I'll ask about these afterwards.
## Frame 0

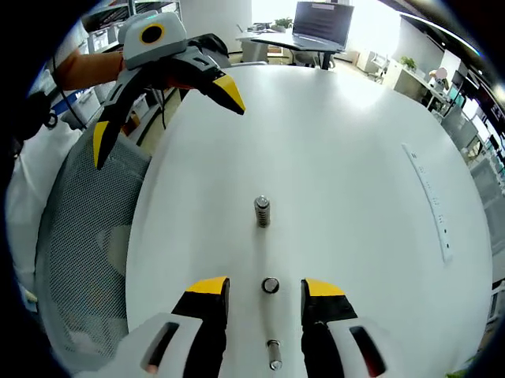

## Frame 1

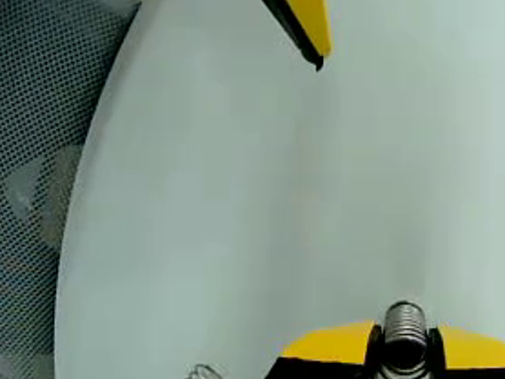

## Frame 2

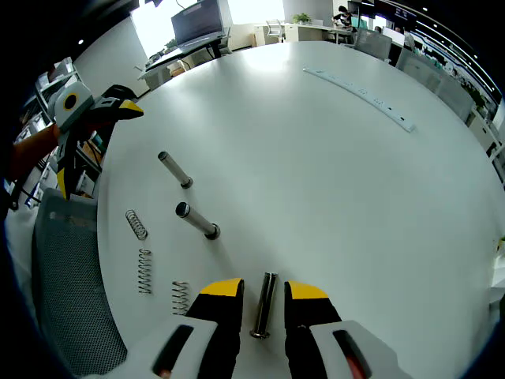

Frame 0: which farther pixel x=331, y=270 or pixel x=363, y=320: Pixel x=331, y=270.
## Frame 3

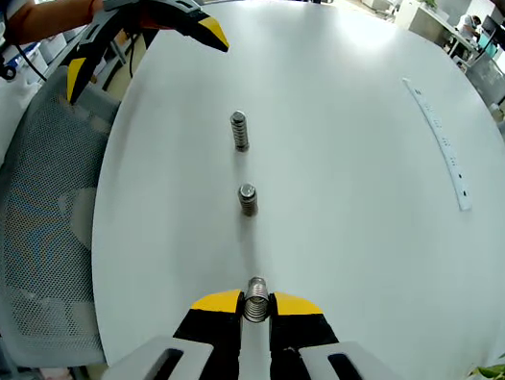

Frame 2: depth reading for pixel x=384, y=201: 15.0 centimeters.
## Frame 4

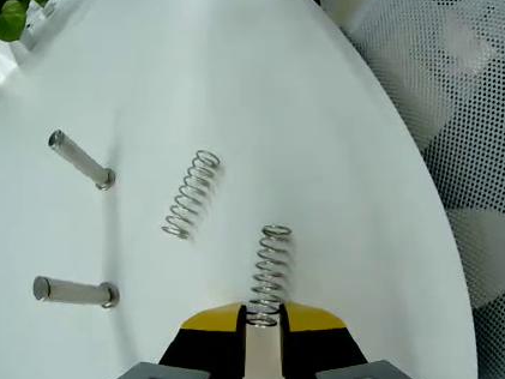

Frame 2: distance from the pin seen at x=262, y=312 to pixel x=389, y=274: 12.6 centimeters.
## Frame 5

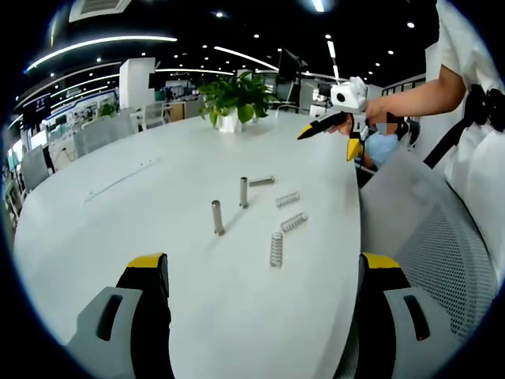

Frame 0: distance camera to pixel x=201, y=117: 31.9 centimeters.
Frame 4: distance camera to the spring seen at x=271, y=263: 13.0 centimeters.
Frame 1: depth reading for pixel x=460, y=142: 15.4 centimeters.
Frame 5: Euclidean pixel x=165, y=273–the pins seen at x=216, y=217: 14.2 centimeters.
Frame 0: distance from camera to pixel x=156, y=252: 19.0 centimeters.
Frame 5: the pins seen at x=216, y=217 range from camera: 22.4 centimeters.
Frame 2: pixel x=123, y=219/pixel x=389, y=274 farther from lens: Pixel x=123, y=219.
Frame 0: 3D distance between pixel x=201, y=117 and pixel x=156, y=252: 28.5 centimeters.
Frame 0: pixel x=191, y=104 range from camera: 35.1 centimeters.
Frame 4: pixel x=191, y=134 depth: 16.9 centimeters.
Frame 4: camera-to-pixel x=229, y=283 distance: 12.9 centimeters.
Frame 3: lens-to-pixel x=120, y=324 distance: 16.7 centimeters.
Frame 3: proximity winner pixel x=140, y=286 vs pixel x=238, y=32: Pixel x=140, y=286.
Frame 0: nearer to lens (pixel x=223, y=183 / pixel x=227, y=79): Pixel x=227, y=79.
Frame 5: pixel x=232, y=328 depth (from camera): 12.7 centimeters.
